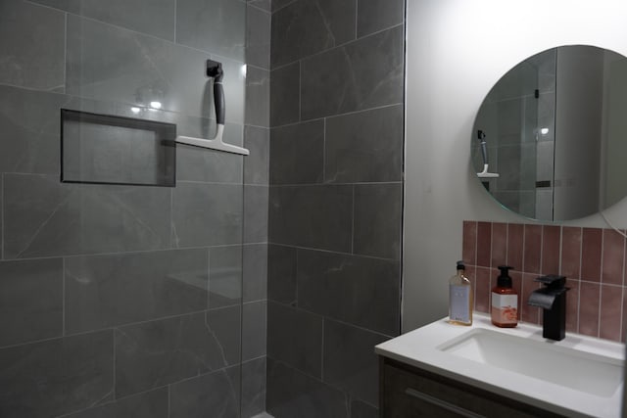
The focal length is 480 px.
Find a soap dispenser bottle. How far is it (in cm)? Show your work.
Location: (459, 298)
Edges: (459, 261), (460, 324)
Size in the image = sqrt((460 - 459)^2 + (324 - 261)^2) = 63 px
Real size ≈ 18.1 cm
Depth = focal length * real size / size in the image = 480 * 18.1 / 63 = 137.9 cm
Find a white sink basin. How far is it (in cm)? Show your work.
Location: (540, 361)
Edges: (446, 342), (620, 379)
Size in the image = sqrt((620 - 446)^2 + (379 - 342)^2) = 178 px
Real size ≈ 45.3 cm
Depth = focal length * real size / size in the image = 480 * 45.3 / 178 = 122.2 cm
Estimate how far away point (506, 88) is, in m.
1.394
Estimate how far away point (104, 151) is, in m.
1.173
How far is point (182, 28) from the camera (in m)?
1.295
